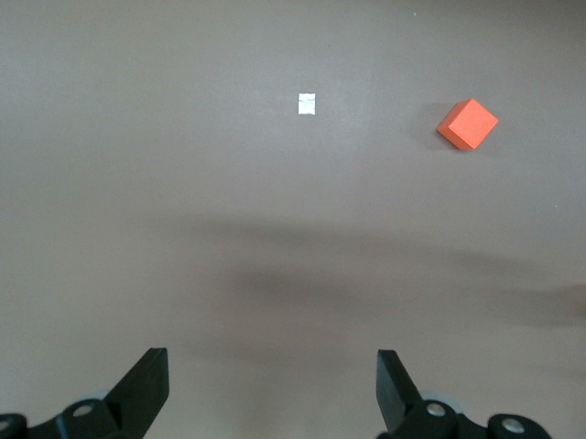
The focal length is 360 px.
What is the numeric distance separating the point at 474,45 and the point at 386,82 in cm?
13.0

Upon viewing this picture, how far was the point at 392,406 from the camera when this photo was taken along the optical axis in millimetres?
126

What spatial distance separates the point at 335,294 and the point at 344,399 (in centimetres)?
19.6

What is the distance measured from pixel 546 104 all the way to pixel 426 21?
0.693 feet

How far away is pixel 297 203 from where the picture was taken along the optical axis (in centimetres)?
54.8

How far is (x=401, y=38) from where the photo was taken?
19.48 inches

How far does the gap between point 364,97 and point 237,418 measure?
58.2 cm

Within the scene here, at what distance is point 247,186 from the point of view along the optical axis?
54.4 cm

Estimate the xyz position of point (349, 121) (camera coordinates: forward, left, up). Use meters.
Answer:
(0.520, -0.078, 0.150)

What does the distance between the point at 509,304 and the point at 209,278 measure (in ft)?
1.60

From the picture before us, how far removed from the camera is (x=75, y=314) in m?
0.60

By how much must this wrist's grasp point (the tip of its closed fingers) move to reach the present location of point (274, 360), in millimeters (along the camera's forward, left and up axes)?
(440, 27, -172)

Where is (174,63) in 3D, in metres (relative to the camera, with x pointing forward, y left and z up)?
(0.511, 0.176, 0.232)

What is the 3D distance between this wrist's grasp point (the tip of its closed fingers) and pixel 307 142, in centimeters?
40.8

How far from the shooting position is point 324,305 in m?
0.58

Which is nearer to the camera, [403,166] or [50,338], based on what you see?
[403,166]

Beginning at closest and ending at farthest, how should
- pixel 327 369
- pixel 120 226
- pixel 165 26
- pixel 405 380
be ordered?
pixel 405 380 → pixel 165 26 → pixel 120 226 → pixel 327 369

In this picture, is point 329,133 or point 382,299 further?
point 382,299

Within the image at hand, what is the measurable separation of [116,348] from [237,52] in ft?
1.72

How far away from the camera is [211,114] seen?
20.63 inches

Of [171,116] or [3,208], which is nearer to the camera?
[171,116]

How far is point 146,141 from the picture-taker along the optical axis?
535 mm

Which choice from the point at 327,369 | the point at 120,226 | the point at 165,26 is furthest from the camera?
the point at 327,369

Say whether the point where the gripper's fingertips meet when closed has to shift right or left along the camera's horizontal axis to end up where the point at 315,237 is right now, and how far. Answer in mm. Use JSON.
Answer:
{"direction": "right", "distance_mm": 41}

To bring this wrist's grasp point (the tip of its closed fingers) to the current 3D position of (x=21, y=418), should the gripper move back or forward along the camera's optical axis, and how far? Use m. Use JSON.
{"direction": "back", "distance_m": 0.065}

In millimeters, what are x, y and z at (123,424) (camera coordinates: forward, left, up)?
(90, 44, -51)

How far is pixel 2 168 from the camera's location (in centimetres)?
55.0
